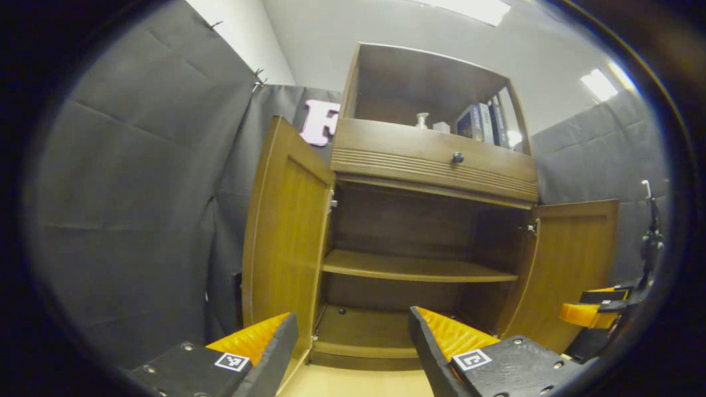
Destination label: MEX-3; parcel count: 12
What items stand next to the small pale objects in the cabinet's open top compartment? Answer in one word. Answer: Books
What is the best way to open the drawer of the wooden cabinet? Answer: Grip the knob and pull gently.
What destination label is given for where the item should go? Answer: The destination label is MEX-3.
Is the gap between the camera and the point at [420, 120] smaller than 10 in? (Y/N) Answer: N
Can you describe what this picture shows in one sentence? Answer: A brown wooden cabinet stands with its two lower doors open and its lower shelves bare, with a few items on its upper shelf and black-and-orange gripper jaws in the foreground.
